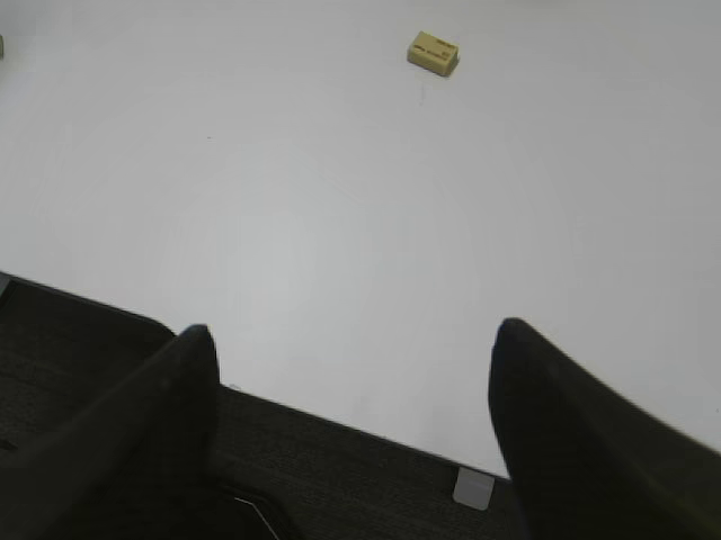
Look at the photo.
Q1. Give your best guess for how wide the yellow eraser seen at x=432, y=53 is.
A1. 2.2 centimetres

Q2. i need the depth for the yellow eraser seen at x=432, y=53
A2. 39.5 centimetres

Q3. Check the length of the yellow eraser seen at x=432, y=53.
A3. 3.5 centimetres

